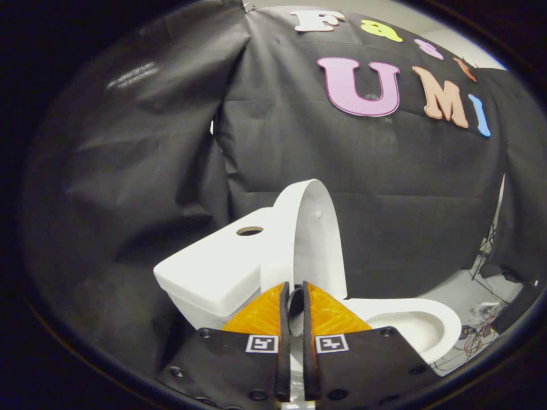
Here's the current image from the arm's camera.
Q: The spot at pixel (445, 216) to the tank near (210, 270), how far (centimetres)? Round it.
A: 87 centimetres
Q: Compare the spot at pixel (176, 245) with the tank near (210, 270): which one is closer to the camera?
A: the tank near (210, 270)
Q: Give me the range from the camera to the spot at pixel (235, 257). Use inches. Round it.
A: 8 inches
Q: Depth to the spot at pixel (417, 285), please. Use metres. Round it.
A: 0.64 metres
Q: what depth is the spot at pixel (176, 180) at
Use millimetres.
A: 347 millimetres
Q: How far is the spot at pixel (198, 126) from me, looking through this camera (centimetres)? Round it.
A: 42 centimetres
